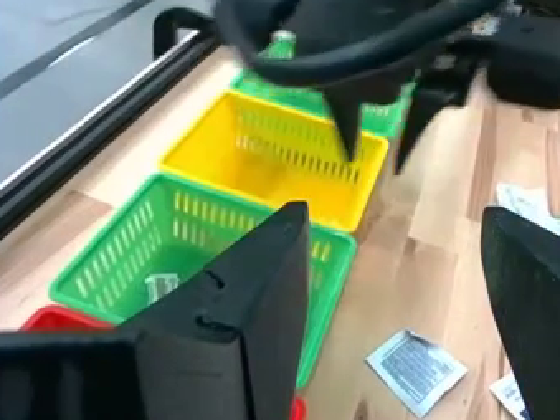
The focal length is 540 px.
Input: Compared with the jaws, is the yellow bin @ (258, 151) on the left or the right? Reply in plain English.
Output: left
Input: If the gripper moves 58 cm in the direction it points, is it still short of the yellow bin, or not?
Output: no
